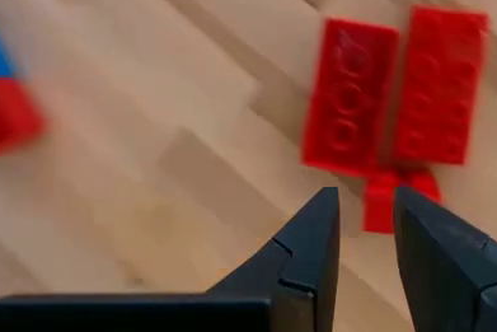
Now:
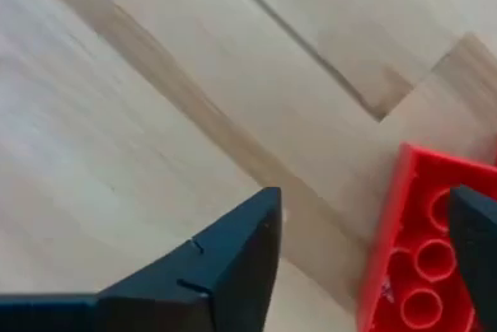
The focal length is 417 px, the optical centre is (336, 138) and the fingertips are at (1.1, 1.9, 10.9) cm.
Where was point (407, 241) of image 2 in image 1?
[331, 87]
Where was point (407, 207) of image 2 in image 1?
[331, 64]
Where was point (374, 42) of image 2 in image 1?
out of view
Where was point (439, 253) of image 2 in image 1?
[353, 94]
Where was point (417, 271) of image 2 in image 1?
[337, 108]
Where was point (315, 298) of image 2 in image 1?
[274, 139]
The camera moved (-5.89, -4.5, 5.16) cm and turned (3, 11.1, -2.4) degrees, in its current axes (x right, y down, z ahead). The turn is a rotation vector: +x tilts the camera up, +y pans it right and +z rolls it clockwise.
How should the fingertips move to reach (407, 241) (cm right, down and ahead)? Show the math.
Match in image 1: (331, 87)
Lens distortion: small
With the camera's turn undone = (331, 87) rotated by (-3, -11.1, 2.4) degrees = (251, 106)
Disparity in x = 251 - 407 = -156 px
Pixels from centre = 251 - 336 = -85 px
Depth = (focal length × move right - pixels from centre × move ahead) / disparity = (417 × (-5.89) - (-85) × 5.16) / (-156) = (-2456.13 - (-438.6)) / (-156) = -2017.53 / (-156) = 12.9 cm
Right of the camera = (x - centre x) × depth / focal length = (407 - 336) × 12.9 / 417 = 2.2 cm
Down from the camera = (y - centre y) × depth / focal length = (241 - 138) × 12.9 / 417 = 3.2 cm
Offset = (right, down, depth) - fingertips = (2.2, 3.2, 12.9) - (1.1, 1.9, 10.9) = (1.1, 1.3, 2.0) cm
Between the fingers? no
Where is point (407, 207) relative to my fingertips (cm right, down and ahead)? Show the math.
Match in image 1: (331, 64)
Lens distortion: small
With the camera's turn undone = (331, 64) rotated by (-3, -11.1, 2.4) degrees = (252, 83)
Disparity in x = 252 - 407 = -155 px
Pixels from centre = 252 - 336 = -84 px
Depth = (focal length × move right - pixels from centre × move ahead) / disparity = (417 × (-5.89) - (-84) × 5.16) / (-155) = (-2456.13 - (-433.44)) / (-155) = -2022.69 / (-155) = 13.0 cm
Right of the camera = (x - centre x) × depth / focal length = (407 - 336) × 13.0 / 417 = 2.2 cm
Down from the camera = (y - centre y) × depth / focal length = (207 - 138) × 13.0 / 417 = 2.2 cm
Offset = (right, down, depth) - fingertips = (2.2, 2.2, 13.0) - (1.1, 1.9, 10.9) = (1.1, 0.3, 2.1) cm
Between the fingers? no
